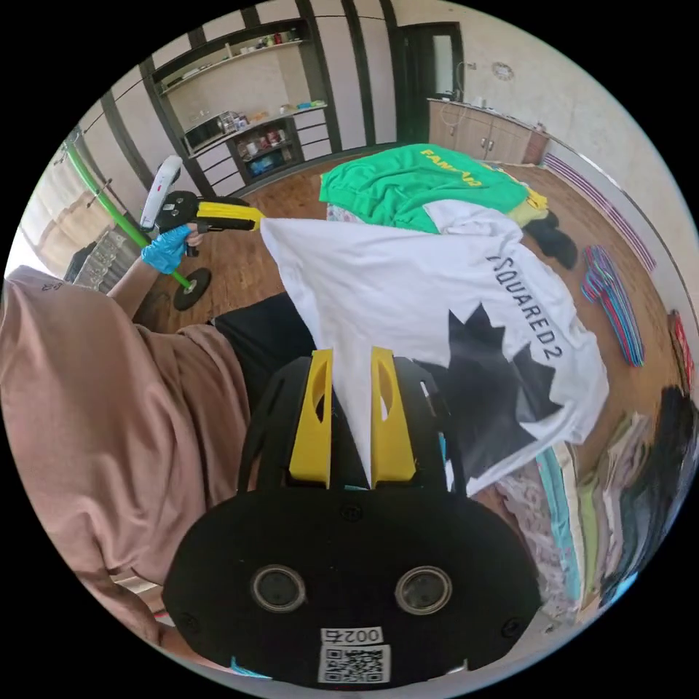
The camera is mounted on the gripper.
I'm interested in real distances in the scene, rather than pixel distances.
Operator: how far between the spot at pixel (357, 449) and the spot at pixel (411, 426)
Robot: 19.1 centimetres.
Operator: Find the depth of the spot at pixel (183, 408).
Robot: 18.5 centimetres.
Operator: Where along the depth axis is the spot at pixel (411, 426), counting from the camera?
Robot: 7.3 centimetres.
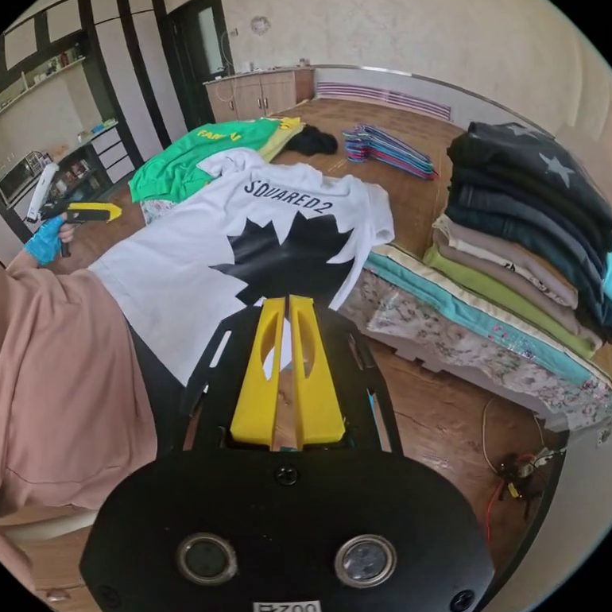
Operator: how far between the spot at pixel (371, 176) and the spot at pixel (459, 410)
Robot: 116.4 centimetres.
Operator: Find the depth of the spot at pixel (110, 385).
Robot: 21.0 centimetres.
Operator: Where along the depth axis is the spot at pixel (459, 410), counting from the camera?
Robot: 90.2 centimetres.
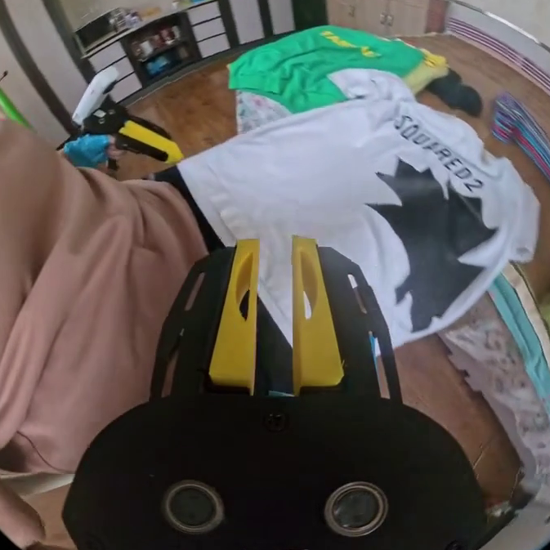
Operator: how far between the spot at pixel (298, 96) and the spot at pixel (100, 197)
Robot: 67.5 centimetres.
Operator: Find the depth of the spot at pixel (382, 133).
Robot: 48.8 centimetres.
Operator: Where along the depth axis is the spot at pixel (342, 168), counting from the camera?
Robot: 42.9 centimetres.
